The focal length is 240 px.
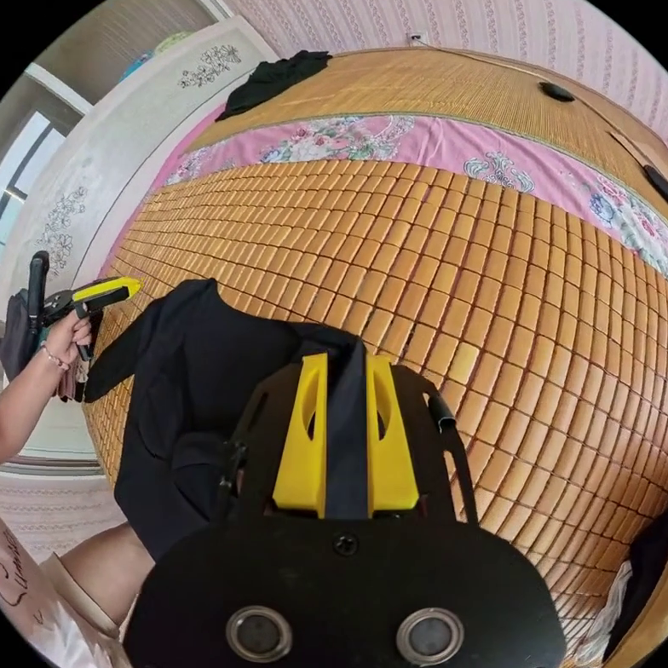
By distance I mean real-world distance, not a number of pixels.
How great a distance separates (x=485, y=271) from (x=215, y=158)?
2.206 feet

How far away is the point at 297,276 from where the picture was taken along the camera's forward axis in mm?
264

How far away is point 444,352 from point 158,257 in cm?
55.3

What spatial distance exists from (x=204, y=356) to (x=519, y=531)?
1.282 ft

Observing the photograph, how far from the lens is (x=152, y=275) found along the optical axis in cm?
41.2

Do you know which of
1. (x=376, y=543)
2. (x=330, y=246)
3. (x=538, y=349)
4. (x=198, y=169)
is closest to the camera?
(x=376, y=543)

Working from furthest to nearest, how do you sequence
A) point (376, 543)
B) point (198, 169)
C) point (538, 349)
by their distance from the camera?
point (198, 169) > point (538, 349) > point (376, 543)

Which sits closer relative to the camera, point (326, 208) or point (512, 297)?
point (512, 297)

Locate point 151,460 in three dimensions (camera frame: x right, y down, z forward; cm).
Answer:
(-28.3, 18.3, 27.0)

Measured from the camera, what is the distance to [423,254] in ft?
0.725

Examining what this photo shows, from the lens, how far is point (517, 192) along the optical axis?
20.3 centimetres

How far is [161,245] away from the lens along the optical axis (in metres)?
0.438

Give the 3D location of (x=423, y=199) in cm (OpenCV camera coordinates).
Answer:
(10.0, -15.5, 24.0)

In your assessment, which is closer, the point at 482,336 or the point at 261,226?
the point at 482,336

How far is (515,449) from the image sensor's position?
14.3 centimetres

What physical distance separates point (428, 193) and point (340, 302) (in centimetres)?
16.8

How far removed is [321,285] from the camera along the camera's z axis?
24.9 centimetres

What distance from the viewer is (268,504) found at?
0.175 ft

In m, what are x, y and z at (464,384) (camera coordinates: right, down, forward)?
(0.107, 0.040, 0.174)

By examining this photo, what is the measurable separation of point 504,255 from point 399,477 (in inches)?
9.12

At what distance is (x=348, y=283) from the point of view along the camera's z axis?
0.784 feet

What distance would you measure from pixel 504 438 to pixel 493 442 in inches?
0.40

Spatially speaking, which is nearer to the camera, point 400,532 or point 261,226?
point 400,532
